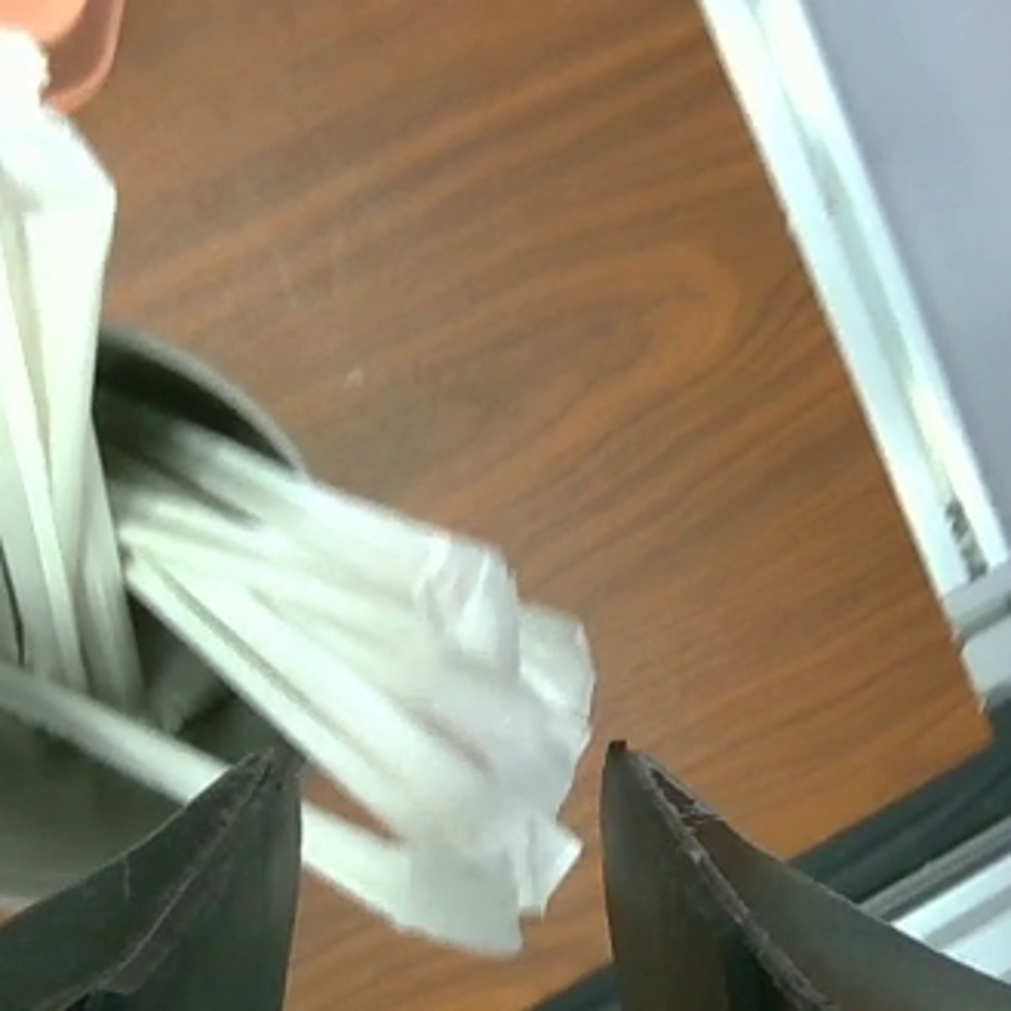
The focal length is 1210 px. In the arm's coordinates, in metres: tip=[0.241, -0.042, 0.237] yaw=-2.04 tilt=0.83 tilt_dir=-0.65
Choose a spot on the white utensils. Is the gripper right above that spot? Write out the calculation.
White utensils: at (345, 640)
Going straight down, the gripper lands at: (402, 726)
Gap right in the image ≈ -0.006 m
Gap up in the image ≈ 0.012 m
Image right, in the arm's axes = (cos(yaw), sin(yaw)) = (cos(-2.04), sin(-2.04)) = (-0.452, -0.892)
Image up, in the arm's axes = (-sin(yaw), cos(yaw)) = (0.892, -0.452)
Move = gap right · image right + gap up · image up = -0.006 · (-0.452, -0.892) + 0.012 · (0.892, -0.452) = (0.013, 0.000) m
Target = tip + move = (0.241, -0.042) + (0.013, 0.000) = (0.254, -0.042) m
Distance to move = √(0.013² + 0.000²) = 0.013 m
Lined up (within 0.02 m)? 0.013 < 0.02, so yes
